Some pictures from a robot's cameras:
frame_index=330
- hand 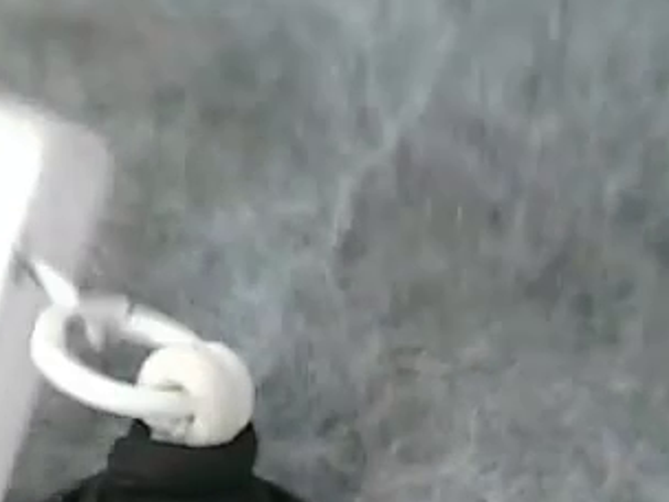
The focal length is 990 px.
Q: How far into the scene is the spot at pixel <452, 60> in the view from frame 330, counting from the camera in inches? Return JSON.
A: {"answer_in": 7.2}
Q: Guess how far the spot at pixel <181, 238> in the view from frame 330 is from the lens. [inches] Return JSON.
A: {"answer_in": 7.1}
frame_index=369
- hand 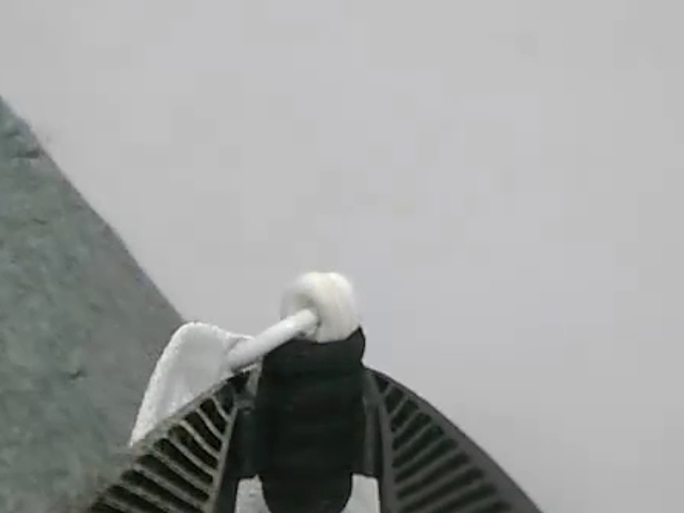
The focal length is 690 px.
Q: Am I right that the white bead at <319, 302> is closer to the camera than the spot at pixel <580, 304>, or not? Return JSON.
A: {"answer": true}
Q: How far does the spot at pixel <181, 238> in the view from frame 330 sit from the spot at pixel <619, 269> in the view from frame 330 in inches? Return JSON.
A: {"answer_in": 3.1}
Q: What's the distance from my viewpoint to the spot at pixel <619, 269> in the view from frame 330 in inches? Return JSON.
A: {"answer_in": 7.3}
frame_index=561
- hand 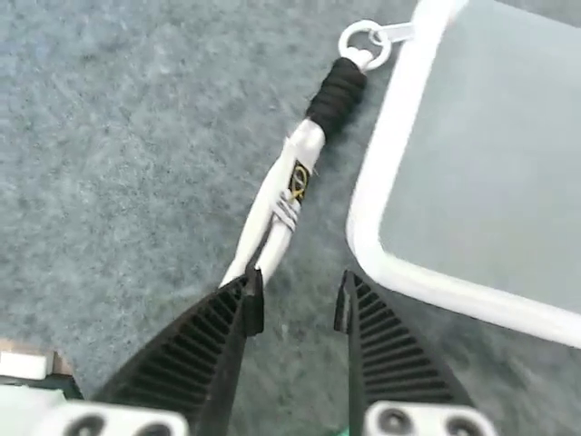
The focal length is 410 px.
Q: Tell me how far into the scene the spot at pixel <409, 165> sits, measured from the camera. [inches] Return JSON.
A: {"answer_in": 7.3}
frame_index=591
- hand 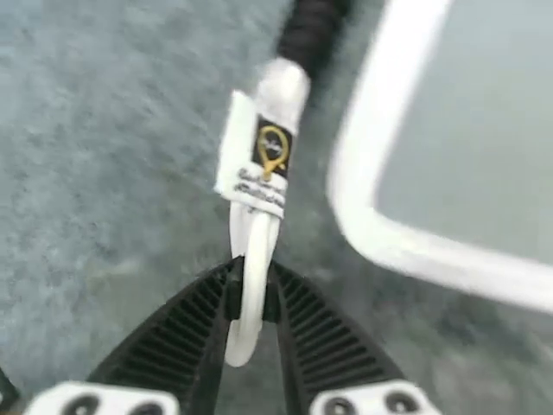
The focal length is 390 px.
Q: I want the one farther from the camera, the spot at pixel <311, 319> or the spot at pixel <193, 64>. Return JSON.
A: {"answer": "spot at pixel <193, 64>"}
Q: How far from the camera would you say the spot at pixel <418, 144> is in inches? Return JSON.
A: {"answer_in": 5.3}
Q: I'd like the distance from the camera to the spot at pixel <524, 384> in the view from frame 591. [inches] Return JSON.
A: {"answer_in": 5.9}
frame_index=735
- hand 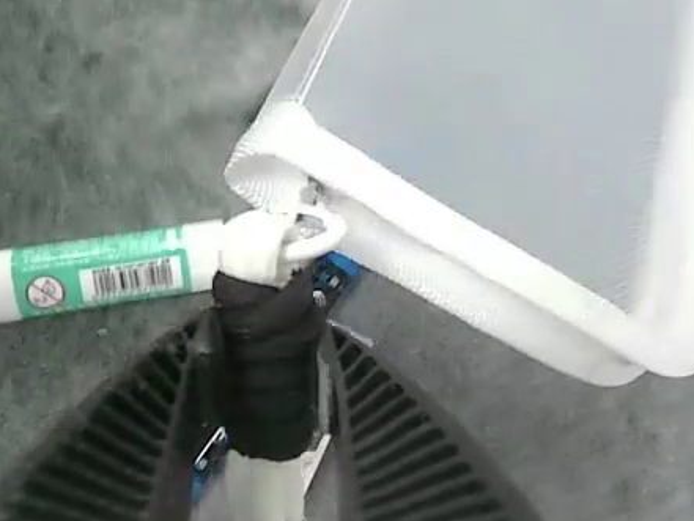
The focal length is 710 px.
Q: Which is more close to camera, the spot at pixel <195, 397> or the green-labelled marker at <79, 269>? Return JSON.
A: {"answer": "spot at pixel <195, 397>"}
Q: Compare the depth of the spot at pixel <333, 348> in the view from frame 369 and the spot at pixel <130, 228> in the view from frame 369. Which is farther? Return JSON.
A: {"answer": "spot at pixel <130, 228> in the view from frame 369"}
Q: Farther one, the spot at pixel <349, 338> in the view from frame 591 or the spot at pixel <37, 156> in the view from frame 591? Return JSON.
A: {"answer": "spot at pixel <37, 156> in the view from frame 591"}
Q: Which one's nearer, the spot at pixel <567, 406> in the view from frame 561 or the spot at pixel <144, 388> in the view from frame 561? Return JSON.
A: {"answer": "spot at pixel <144, 388> in the view from frame 561"}
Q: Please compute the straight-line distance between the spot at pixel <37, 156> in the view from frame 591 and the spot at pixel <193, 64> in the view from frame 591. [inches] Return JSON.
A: {"answer_in": 2.4}
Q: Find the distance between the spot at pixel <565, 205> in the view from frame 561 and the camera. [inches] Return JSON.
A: {"answer_in": 7.3}
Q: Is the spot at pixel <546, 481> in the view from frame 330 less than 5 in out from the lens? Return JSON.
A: {"answer": false}
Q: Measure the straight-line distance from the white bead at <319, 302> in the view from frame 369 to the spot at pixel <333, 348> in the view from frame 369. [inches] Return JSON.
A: {"answer_in": 0.3}
